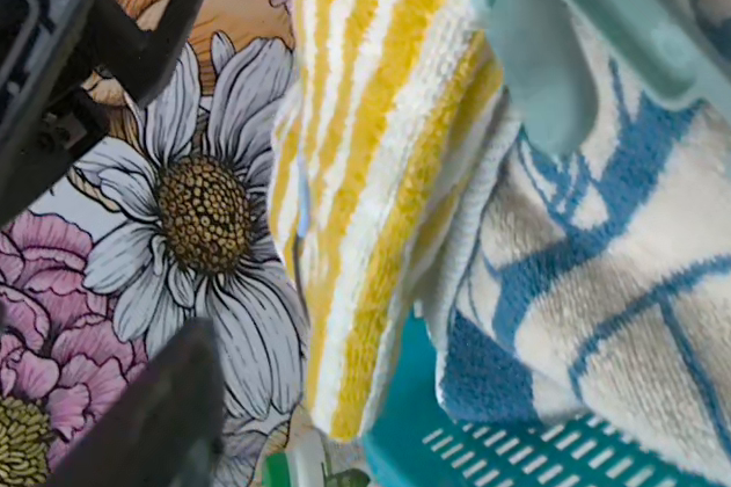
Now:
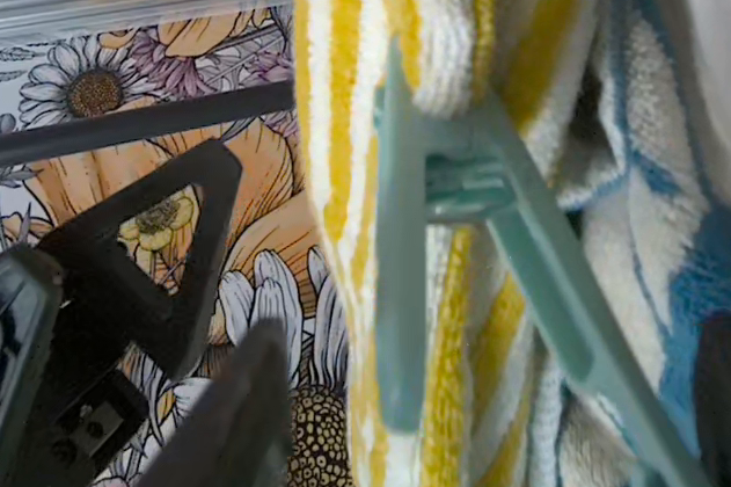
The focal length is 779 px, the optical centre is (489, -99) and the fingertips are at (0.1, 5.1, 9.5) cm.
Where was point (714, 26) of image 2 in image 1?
out of view
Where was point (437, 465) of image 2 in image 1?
[408, 205]
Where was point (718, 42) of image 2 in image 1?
out of view
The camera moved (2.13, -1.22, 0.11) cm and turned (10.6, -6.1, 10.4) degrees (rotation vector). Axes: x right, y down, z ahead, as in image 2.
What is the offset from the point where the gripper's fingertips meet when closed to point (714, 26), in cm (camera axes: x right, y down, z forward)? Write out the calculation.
Same point in image 1: out of view, so can't triangulate
Depth by eye ≈ 7.6 cm
Right of the camera = (x - centre x) × depth / focal length = (714 - 489) × 7.6 / 779 = 2.2 cm
Down from the camera = (y - centre y) × depth / focal length = (26 - (-99)) × 7.6 / 779 = 1.2 cm
Offset = (right, down, depth) - fingertips = (2.2, 1.2, 7.6) - (0.1, 5.1, 9.5) = (2.1, -3.9, -1.9) cm
Would the fingertips close on that exact spot? no
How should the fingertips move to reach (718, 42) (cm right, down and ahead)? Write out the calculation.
Same point in image 1: out of view, so can't triangulate
Depth by eye ≈ 7.5 cm
Right of the camera = (x - centre x) × depth / focal length = (718 - 489) × 7.5 / 779 = 2.2 cm
Down from the camera = (y - centre y) × depth / focal length = (42 - (-99)) × 7.5 / 779 = 1.4 cm
Offset = (right, down, depth) - fingertips = (2.2, 1.4, 7.5) - (0.1, 5.1, 9.5) = (2.1, -3.7, -2.0) cm
Would the fingertips close on that exact spot? no
